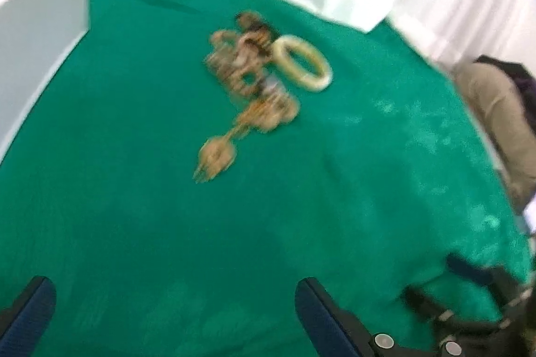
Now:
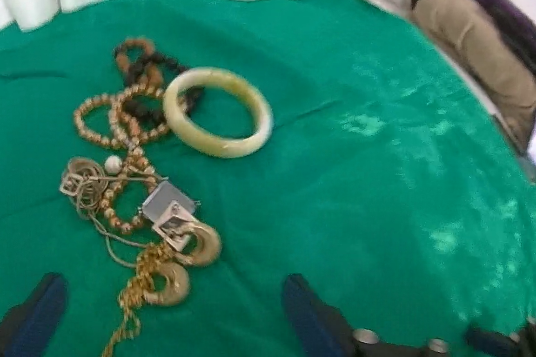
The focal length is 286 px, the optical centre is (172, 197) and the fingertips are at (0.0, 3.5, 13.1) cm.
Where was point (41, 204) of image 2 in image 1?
[184, 71]
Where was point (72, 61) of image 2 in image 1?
[206, 9]
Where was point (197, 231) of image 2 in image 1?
[286, 101]
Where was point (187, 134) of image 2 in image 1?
[282, 65]
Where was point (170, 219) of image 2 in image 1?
[272, 91]
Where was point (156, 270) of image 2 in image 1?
[260, 111]
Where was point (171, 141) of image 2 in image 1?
[271, 68]
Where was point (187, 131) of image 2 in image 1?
[283, 64]
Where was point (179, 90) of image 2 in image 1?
[282, 44]
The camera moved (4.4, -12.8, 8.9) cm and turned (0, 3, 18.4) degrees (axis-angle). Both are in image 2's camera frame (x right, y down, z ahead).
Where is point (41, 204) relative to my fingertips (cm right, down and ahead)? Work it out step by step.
Same point in image 1: (184, 71)
Lens distortion: too large to triangulate
Estimated depth ≈ 16.7 cm
Right of the camera ≈ -8.2 cm
Down from the camera ≈ 0.4 cm
Offset = (right, down, depth) - fingertips = (-8.2, 0.4, 16.7) - (0.0, 3.5, 13.1) = (-8.2, -3.1, 3.6) cm
Between the fingers? no
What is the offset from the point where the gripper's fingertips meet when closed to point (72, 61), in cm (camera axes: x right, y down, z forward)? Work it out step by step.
Same point in image 1: (206, 9)
Lens distortion: too large to triangulate
Estimated depth ≈ 25.4 cm
Right of the camera ≈ -10.1 cm
Down from the camera ≈ -13.7 cm
Offset = (right, down, depth) - fingertips = (-10.1, -13.7, 25.4) - (0.0, 3.5, 13.1) = (-10.1, -17.2, 12.3) cm
Between the fingers? no
